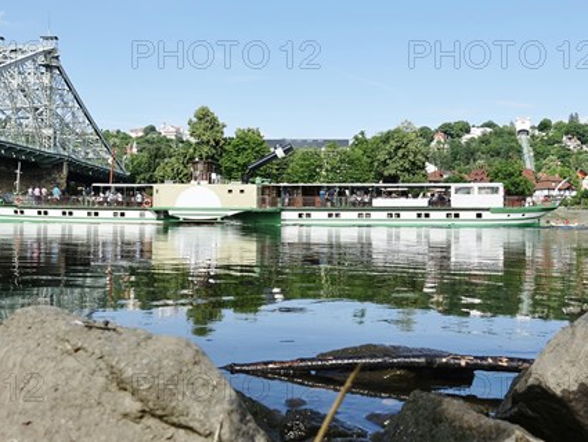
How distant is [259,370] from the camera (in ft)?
28.6

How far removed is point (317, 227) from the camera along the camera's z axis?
57.3 meters

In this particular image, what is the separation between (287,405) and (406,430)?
230 cm

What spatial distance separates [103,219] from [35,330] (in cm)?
5917

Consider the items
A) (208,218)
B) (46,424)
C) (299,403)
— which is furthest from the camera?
(208,218)

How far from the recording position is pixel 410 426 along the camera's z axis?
5482mm

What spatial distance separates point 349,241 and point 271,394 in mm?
30940

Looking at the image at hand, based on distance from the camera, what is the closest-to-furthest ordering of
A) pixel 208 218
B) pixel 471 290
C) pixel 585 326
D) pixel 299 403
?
pixel 585 326
pixel 299 403
pixel 471 290
pixel 208 218

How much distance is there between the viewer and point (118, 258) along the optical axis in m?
26.1

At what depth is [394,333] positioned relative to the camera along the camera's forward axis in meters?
11.9

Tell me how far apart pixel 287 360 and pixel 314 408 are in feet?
5.38

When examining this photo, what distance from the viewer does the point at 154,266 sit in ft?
75.8

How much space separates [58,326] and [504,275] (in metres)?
19.0

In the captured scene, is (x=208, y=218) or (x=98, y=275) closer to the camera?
(x=98, y=275)

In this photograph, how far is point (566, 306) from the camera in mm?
14926

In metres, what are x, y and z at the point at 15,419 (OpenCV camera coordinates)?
(-1.86, 1.33, 4.39)

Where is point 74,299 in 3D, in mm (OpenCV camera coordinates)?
(-4989, 1789, 14846)

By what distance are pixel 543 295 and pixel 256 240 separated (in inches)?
917

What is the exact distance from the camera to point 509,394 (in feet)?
21.4

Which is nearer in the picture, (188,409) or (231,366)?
(188,409)

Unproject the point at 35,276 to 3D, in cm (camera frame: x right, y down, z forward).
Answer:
(-765, 164, 1929)

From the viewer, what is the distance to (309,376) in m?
8.74

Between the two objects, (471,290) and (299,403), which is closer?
(299,403)
